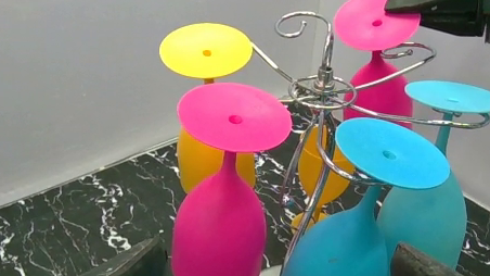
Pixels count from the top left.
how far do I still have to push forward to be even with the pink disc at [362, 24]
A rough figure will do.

28 cm

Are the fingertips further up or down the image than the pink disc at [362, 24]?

down

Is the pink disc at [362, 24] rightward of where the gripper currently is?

yes

